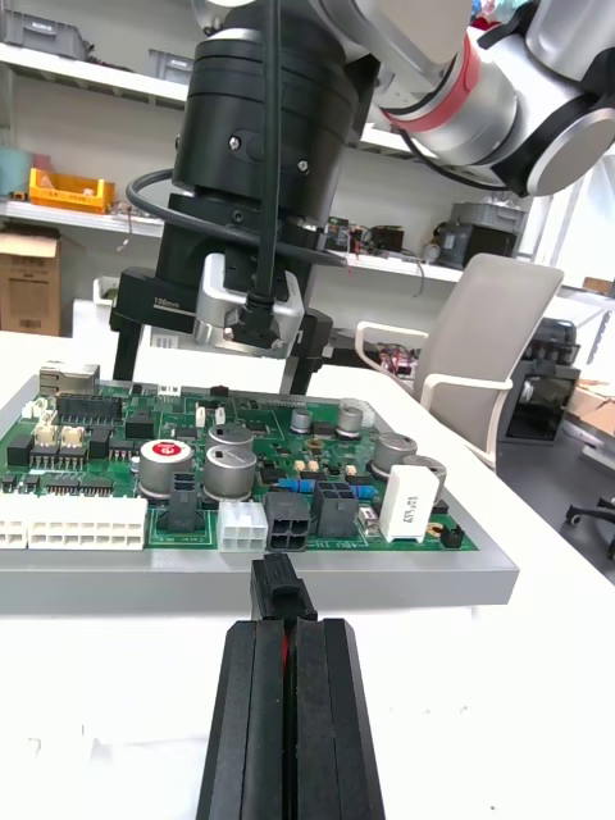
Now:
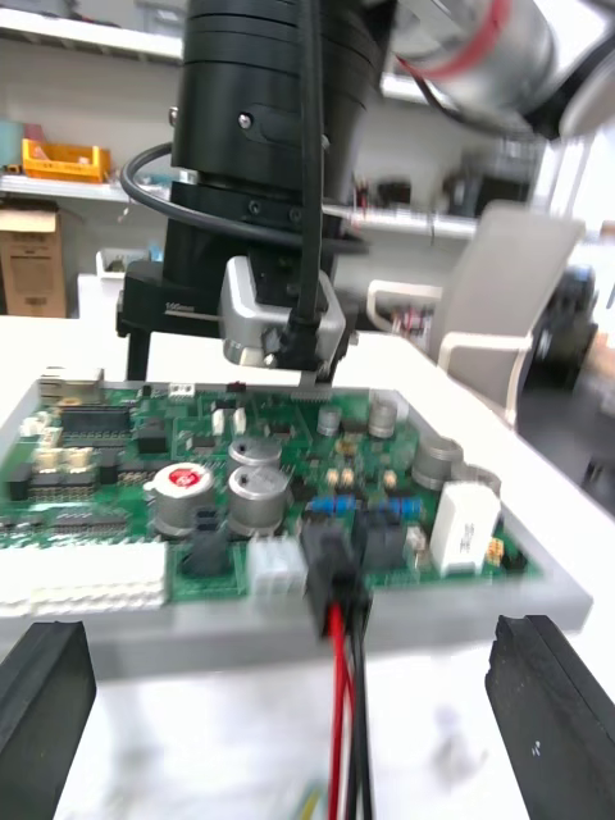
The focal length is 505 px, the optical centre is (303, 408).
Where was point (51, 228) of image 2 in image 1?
[52, 254]
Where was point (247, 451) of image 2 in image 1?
[224, 435]
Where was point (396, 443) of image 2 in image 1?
[360, 445]
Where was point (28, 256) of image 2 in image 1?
[27, 280]
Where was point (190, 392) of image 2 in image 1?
[176, 393]
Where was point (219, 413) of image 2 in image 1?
[202, 409]
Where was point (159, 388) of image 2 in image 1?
[148, 388]
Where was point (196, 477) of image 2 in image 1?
[177, 449]
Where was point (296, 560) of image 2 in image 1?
[260, 518]
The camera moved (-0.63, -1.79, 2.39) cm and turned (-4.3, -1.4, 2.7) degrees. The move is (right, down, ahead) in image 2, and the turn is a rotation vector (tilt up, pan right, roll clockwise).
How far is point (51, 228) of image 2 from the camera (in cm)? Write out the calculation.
In image 1: (52, 254)
Lens distortion: small
Corrected for the turn = (52, 254) rotated by (4.3, 1.4, -2.7) degrees = (53, 226)
Disparity in x = 53 − 51 = 2 px, too small to triangulate
Depth by eye ≈ 217.2 cm
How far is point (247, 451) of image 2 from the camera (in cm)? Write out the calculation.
In image 1: (224, 435)
Lens distortion: small
Corrected for the turn = (224, 435) rotated by (4.3, 1.4, -2.7) degrees = (237, 400)
Disparity in y = 400 − 451 = -51 px
Pixels from centre = 400 − 408 = -8 px
Depth = (focal length × move down − pixels from centre × move ahead) ÷ disparity = (505 × (-1.79) − (-8) × 2.39) ÷ (-51) = (-903.95 − (-19.12)) ÷ (-51) = -884.83 ÷ (-51) = 17.3 cm
